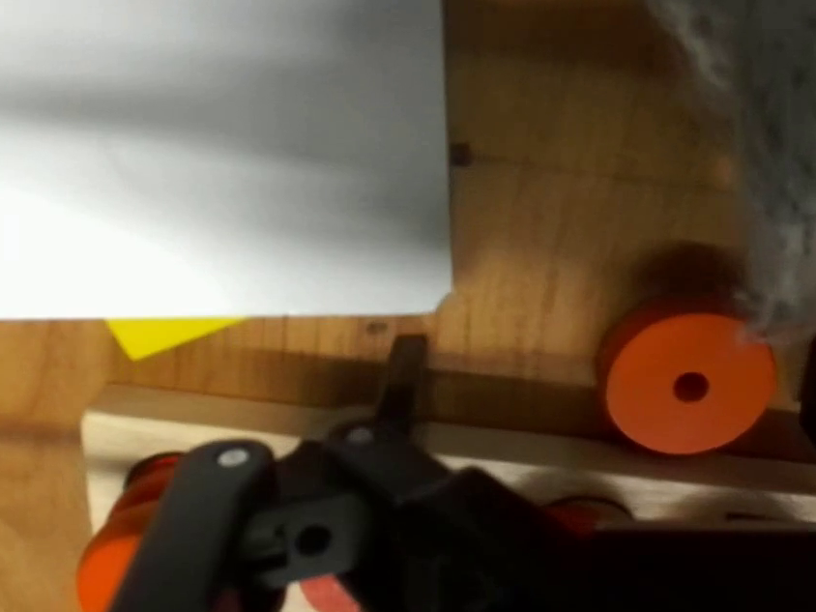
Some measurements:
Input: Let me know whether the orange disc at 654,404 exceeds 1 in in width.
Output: Yes.
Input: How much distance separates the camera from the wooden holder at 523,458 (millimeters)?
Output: It's about 154 mm away.
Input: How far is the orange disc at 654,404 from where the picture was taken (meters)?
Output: That's 0.147 m.
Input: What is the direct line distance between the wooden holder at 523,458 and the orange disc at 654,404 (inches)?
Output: Best guess: 1.2 in.
